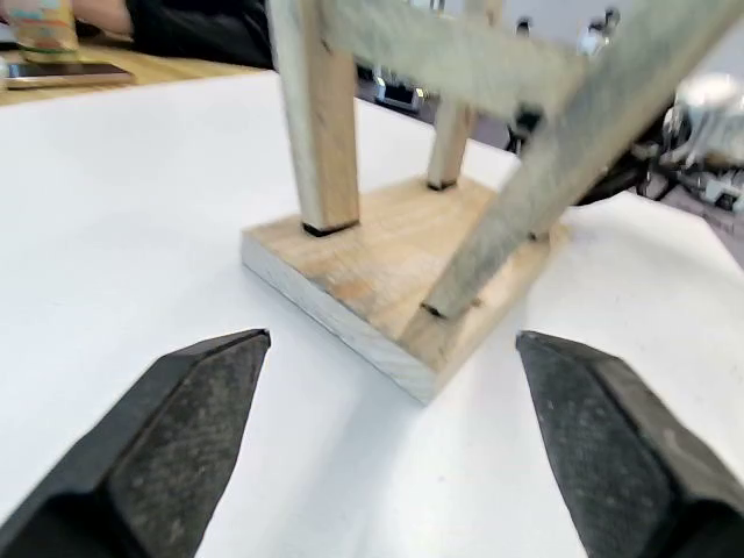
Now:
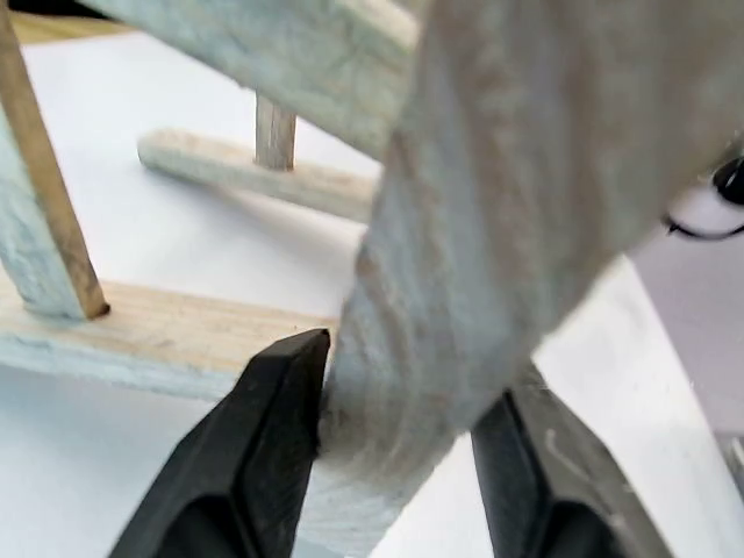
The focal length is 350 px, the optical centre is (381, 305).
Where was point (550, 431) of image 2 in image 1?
moved
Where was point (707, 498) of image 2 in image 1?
out of view
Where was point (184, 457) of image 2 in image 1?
on the gripper
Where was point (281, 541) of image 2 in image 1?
on the gripper
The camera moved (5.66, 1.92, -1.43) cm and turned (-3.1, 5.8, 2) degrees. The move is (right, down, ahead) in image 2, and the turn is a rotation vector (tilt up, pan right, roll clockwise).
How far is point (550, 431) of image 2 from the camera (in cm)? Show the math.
Match in image 1: it moved, so can't triangulate
Depth by eye ≈ 5.8 cm
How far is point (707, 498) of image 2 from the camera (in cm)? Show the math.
Match in image 1: out of view, so can't triangulate
Depth by eye ≈ 19.8 cm
